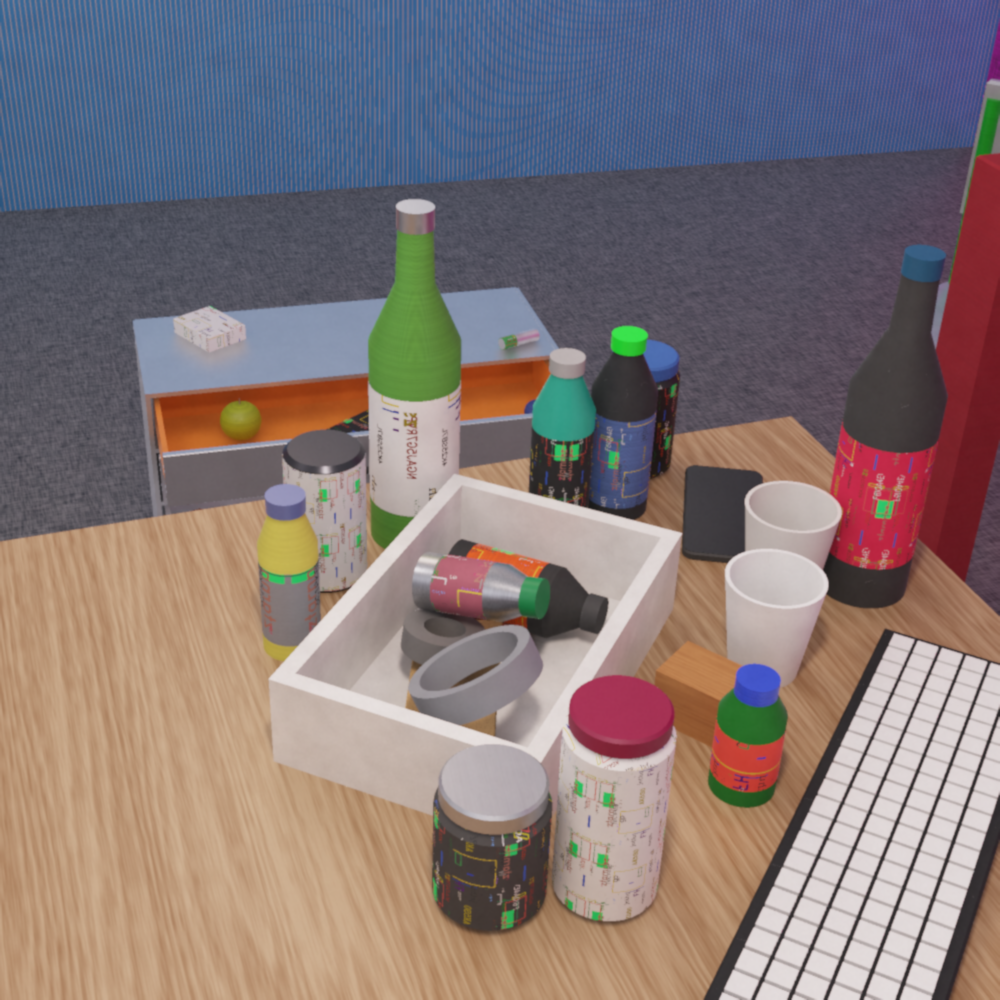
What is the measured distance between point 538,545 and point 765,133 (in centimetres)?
376.8

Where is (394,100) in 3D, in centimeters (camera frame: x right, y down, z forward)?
(-30.3, -114.7, 437.3)

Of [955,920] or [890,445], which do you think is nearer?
[955,920]

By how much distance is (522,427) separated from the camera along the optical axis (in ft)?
7.744

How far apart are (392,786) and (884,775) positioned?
345 mm

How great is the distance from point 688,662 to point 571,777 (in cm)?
23.2

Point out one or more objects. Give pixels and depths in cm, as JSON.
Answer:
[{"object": "bottle", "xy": [477, 588], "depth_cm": 111.9}, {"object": "jar", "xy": [491, 837], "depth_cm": 91.3}]

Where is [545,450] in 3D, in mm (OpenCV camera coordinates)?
(39, -42, 1294)

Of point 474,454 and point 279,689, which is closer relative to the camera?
point 279,689

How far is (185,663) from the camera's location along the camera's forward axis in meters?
1.171

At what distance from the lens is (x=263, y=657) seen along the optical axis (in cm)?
118.1

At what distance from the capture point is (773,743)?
3.385 ft

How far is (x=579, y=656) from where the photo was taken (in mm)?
1191

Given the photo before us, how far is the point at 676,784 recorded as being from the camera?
3.532 feet

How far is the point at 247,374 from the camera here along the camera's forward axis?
7.940ft

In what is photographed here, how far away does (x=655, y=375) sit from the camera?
1358mm

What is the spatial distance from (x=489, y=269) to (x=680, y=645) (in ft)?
9.536

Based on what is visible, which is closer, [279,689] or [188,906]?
[188,906]
